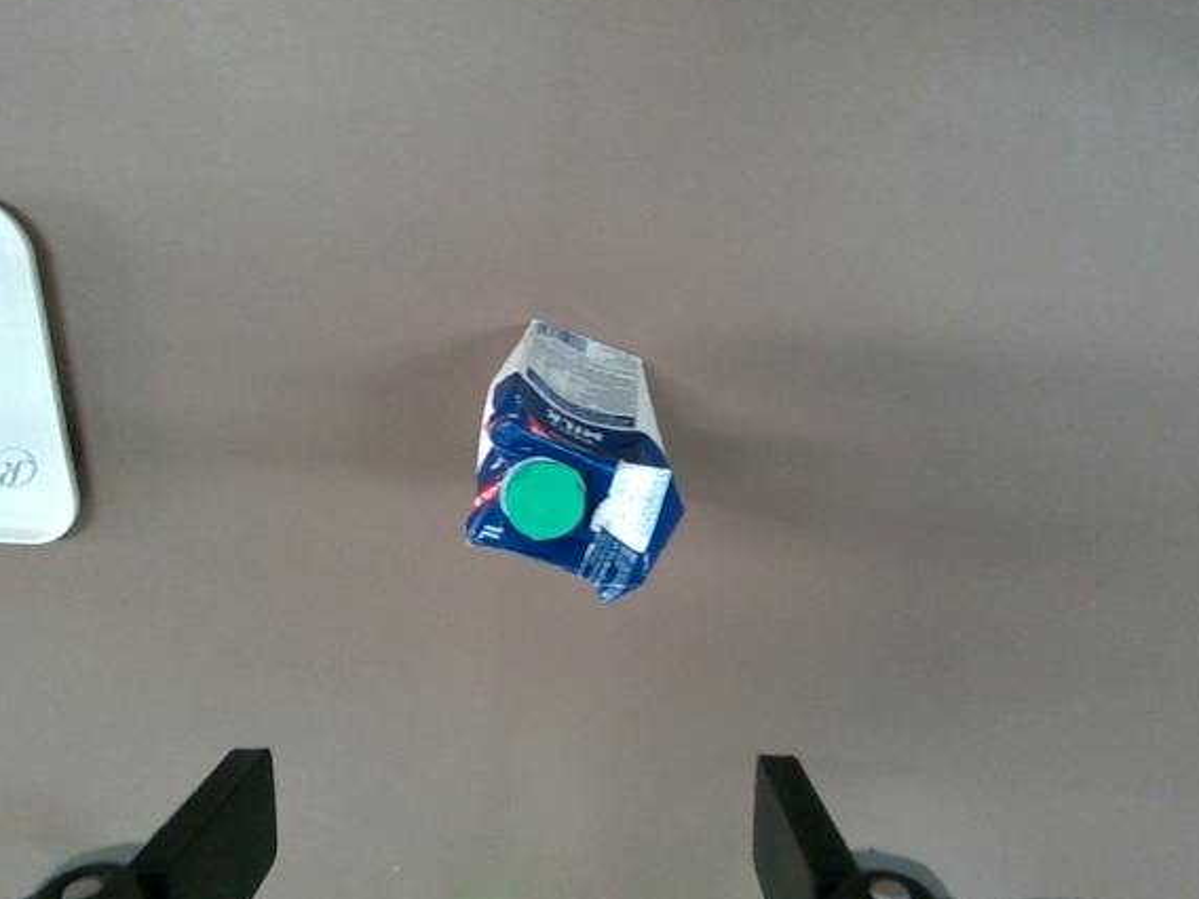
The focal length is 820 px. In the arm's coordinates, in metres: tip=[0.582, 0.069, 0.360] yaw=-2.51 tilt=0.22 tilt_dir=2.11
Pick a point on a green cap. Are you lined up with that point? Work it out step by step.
Green cap: at (541, 490)
Spot straight below the gripper: (554, 487)
Gap right in the image ≈ -0.005 m
Gap up in the image ≈ -0.001 m
Image right, in the arm's axes = (cos(yaw), sin(yaw)) = (cos(-2.51), sin(-2.51)) = (-0.807, -0.590)
Image up, in the arm's axes = (-sin(yaw), cos(yaw)) = (0.590, -0.807)
Move = gap right · image right + gap up · image up = -0.005 · (-0.807, -0.590) + (-0.001) · (0.590, -0.807) = (0.003, 0.004) m
Goal = tip + move = (0.582, 0.069) + (0.003, 0.004) = (0.585, 0.073) m
Length of the move = √(0.003² + 0.004²) = 0.005 m
Lined up (within 0.02 m)? 0.005 < 0.02, so yes
